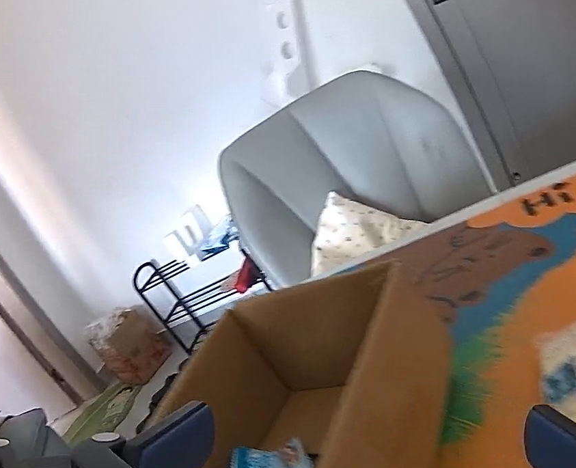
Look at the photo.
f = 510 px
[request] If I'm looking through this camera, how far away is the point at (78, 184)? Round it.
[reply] 2.41 m.
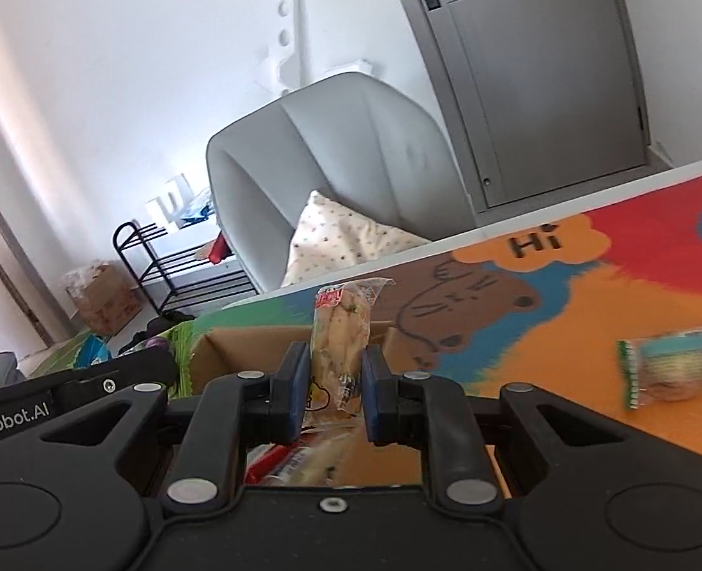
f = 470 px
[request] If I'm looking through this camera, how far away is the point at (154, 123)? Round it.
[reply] 1.95 m.
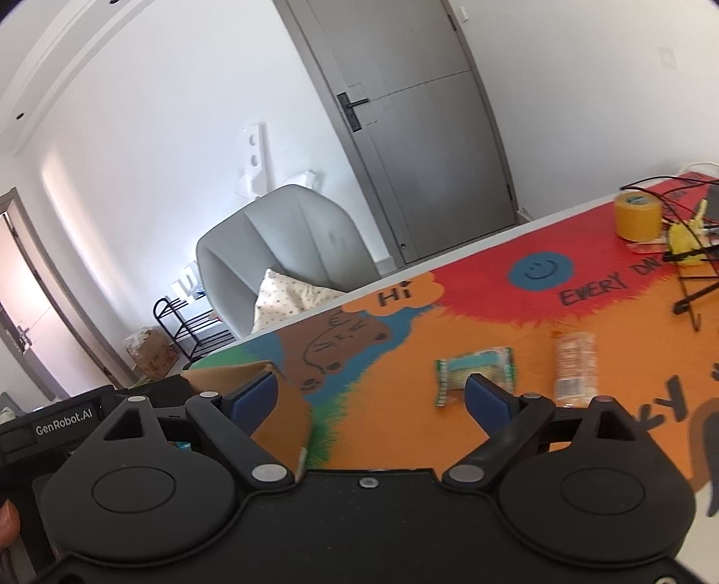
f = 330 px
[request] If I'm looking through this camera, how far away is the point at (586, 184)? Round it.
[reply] 1.03 m.
